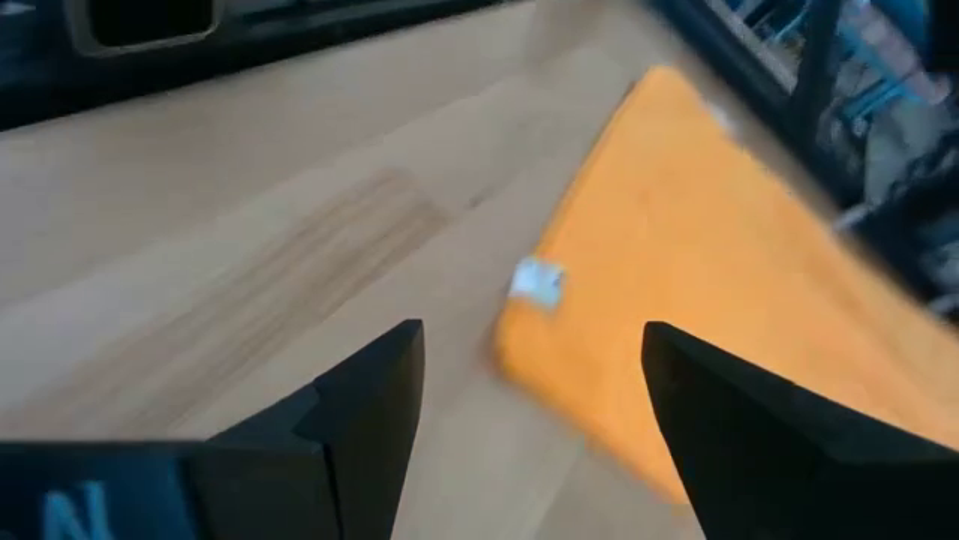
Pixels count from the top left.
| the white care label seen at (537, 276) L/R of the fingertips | right |
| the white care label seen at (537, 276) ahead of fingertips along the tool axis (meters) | 0.09 |
